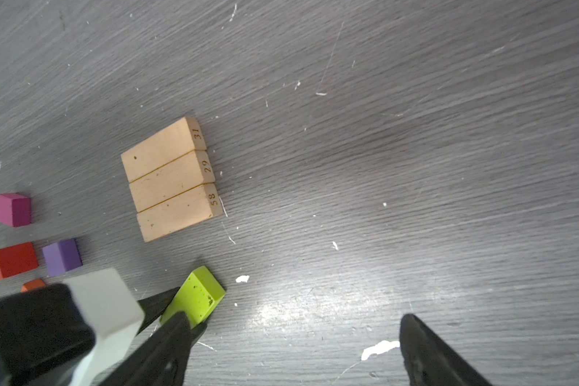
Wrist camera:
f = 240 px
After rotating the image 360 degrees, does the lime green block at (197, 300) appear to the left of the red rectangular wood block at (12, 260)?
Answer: no
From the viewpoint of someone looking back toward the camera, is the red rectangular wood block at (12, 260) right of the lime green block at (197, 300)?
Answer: yes
